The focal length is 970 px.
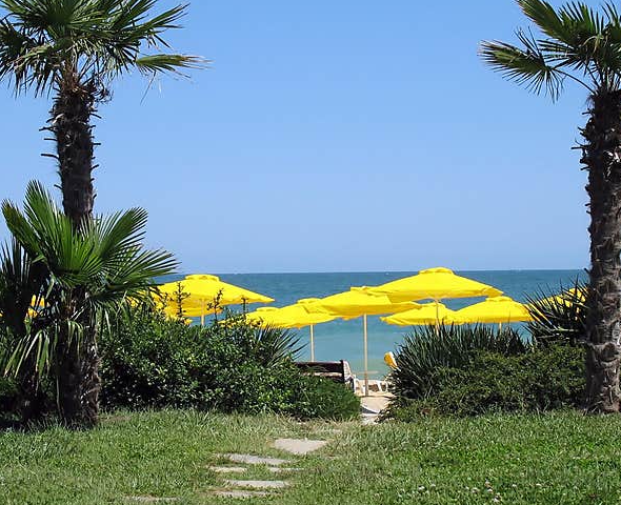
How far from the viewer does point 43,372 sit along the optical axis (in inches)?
399

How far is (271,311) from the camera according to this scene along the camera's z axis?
21195 millimetres

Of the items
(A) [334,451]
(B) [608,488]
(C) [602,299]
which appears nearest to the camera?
(B) [608,488]

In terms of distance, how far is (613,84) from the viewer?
11520 millimetres

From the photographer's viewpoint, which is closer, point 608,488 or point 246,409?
point 608,488

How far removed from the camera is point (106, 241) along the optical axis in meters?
10.3

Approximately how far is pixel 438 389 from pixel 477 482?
5618 millimetres

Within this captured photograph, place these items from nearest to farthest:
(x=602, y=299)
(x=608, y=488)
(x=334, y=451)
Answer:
1. (x=608, y=488)
2. (x=334, y=451)
3. (x=602, y=299)

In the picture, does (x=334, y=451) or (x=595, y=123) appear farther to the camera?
(x=595, y=123)

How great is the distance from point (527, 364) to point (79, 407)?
5600 millimetres

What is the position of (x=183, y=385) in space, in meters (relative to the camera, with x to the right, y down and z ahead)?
(-1.57, 1.65, 11.94)

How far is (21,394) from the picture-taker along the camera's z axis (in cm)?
1082

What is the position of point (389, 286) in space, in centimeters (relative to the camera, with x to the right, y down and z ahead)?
(172, 74, 2116)

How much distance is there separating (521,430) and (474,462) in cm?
185

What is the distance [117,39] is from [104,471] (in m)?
5.14

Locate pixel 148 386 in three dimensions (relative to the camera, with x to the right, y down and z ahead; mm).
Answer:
(-2016, 1674, 12041)

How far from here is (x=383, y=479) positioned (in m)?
7.53

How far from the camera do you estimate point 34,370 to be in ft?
34.0

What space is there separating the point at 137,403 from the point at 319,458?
3.82 meters

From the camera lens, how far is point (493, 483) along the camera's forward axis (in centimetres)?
707

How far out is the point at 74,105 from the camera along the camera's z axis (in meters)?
10.8

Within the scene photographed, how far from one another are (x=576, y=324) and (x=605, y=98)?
3381mm

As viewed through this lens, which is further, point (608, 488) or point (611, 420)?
point (611, 420)
